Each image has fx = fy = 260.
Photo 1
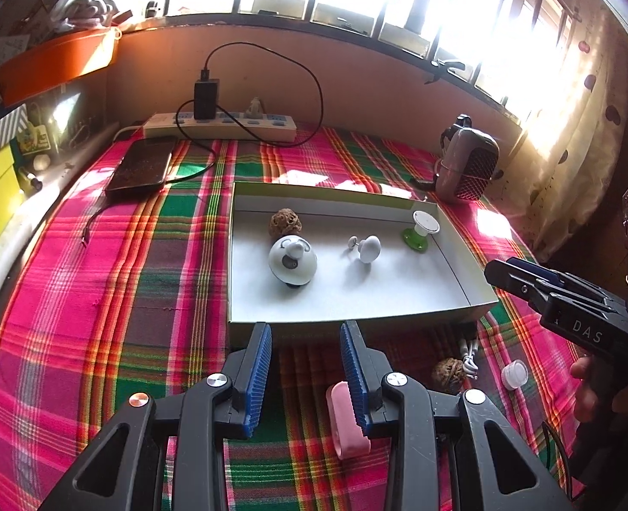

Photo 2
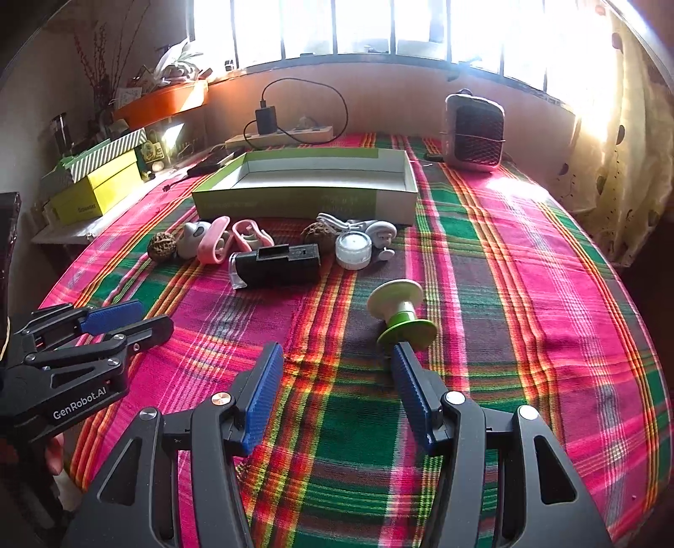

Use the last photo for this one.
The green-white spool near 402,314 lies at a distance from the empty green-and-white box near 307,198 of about 15.5 cm.
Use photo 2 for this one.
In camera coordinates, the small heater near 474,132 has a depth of 32.2 cm.
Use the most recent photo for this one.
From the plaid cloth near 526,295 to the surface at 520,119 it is 60.3 cm.
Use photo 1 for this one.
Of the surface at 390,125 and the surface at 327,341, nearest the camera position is the surface at 327,341.
